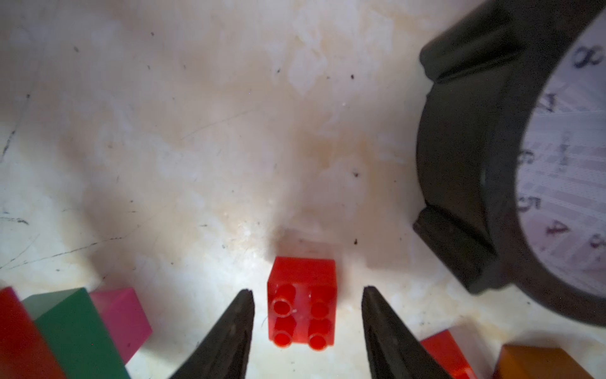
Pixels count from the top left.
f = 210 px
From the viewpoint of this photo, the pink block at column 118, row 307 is 11.7cm away.
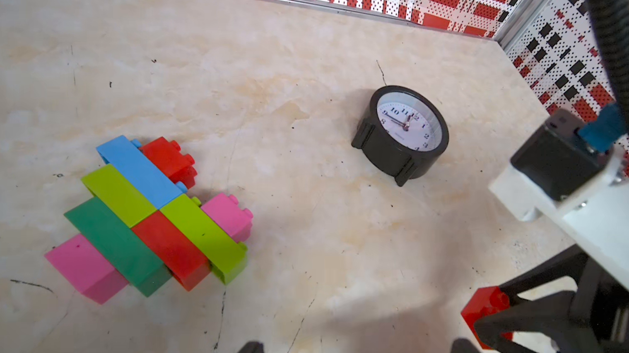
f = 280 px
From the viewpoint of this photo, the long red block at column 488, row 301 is 20.9cm away.
